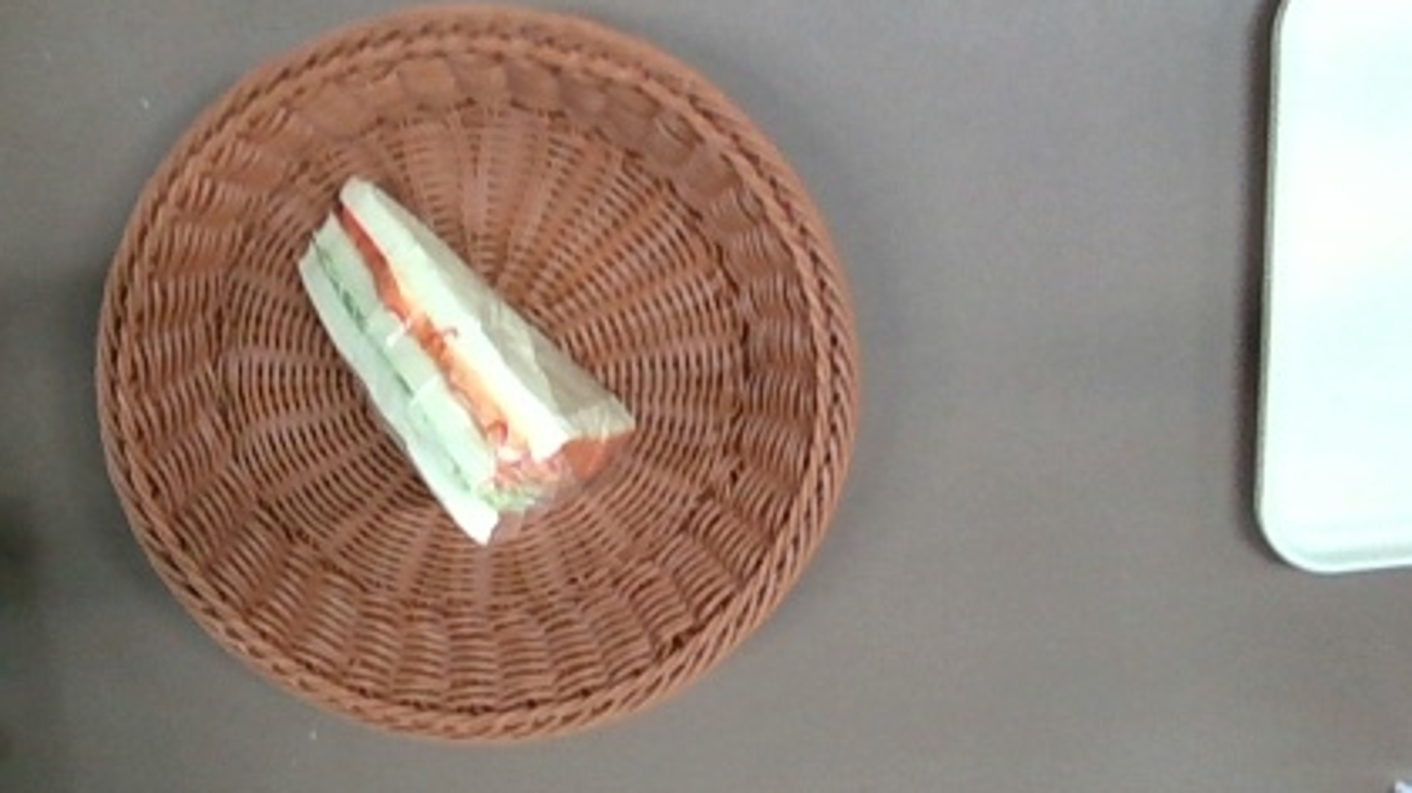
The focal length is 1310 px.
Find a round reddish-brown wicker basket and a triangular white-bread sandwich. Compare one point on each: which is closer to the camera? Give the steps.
Round reddish-brown wicker basket: pixel (596, 183), depth ≈ 52.6 cm
Triangular white-bread sandwich: pixel (502, 421), depth ≈ 44.5 cm
Depths: 44.5 < 52.6
Closer: triangular white-bread sandwich
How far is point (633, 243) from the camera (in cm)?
53.3
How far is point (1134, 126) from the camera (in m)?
0.535
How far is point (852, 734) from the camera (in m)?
0.598
